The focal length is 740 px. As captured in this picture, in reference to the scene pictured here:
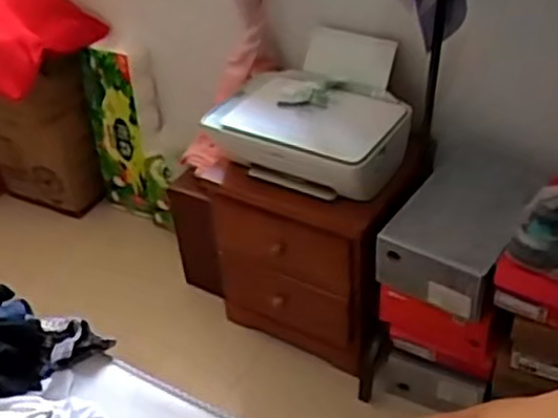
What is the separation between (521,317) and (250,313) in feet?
2.27

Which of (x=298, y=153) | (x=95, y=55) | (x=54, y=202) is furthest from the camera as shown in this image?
(x=54, y=202)

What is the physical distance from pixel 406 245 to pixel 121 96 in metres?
1.05

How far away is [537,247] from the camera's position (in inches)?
50.29

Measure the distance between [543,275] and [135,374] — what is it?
0.72 metres

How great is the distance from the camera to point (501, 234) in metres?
1.36

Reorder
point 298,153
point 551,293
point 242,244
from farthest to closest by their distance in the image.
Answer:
point 242,244 → point 298,153 → point 551,293

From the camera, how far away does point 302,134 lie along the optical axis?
1.47 metres

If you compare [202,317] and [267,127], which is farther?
[202,317]

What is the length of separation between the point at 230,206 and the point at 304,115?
26.6 centimetres

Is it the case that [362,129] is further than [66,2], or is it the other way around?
[66,2]

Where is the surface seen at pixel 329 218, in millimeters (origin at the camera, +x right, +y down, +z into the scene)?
(104, 21, 1528)

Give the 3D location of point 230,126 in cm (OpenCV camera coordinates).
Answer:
(-10.3, -17.5, 155.8)

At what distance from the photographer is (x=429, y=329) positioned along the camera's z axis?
152.1cm

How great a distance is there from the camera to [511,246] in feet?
4.27

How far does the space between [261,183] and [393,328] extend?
422 mm

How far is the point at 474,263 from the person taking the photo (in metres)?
1.34

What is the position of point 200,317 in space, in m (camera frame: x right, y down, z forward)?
(-0.229, 0.315, 2.127)

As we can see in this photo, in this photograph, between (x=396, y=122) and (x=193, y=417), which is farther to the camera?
(x=396, y=122)

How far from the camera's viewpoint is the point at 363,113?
60.61 inches

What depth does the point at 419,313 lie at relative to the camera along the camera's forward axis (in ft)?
4.93

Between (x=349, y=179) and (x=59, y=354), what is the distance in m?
0.65

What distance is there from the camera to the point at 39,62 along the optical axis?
1952mm
